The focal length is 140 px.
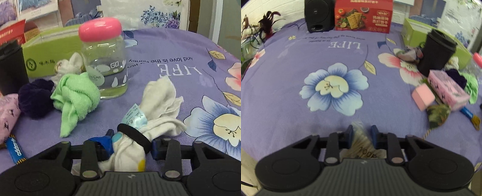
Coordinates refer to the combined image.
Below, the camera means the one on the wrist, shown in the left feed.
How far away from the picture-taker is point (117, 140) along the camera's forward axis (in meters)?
0.11

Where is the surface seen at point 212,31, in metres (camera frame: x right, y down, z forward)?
(0.412, -0.309, 0.491)

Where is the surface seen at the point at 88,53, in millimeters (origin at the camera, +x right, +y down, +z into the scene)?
(-47, -64, 196)

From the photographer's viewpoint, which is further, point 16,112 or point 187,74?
point 187,74

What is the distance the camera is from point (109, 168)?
0.316 feet

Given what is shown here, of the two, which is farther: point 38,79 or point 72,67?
point 72,67

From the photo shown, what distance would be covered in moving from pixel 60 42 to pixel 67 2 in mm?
295

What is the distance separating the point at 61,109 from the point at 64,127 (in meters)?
0.04

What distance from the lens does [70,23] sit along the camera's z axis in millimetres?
484

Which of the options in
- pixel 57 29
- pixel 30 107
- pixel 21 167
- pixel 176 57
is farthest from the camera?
pixel 57 29

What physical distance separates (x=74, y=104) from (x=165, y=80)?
0.371 ft

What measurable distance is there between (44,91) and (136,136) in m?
0.17

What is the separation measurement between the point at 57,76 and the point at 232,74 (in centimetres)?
41.5

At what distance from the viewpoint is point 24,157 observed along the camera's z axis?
0.432ft

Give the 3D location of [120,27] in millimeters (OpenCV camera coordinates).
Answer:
(-2, -102, 186)

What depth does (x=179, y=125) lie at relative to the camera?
0.12m

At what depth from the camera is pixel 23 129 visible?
7.18 inches

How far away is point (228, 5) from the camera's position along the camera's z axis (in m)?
0.40

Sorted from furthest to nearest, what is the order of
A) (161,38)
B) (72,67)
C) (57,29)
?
(161,38) > (57,29) > (72,67)

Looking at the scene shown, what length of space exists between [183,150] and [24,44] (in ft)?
1.46

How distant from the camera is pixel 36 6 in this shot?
0.40 meters

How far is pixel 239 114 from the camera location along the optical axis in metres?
0.17
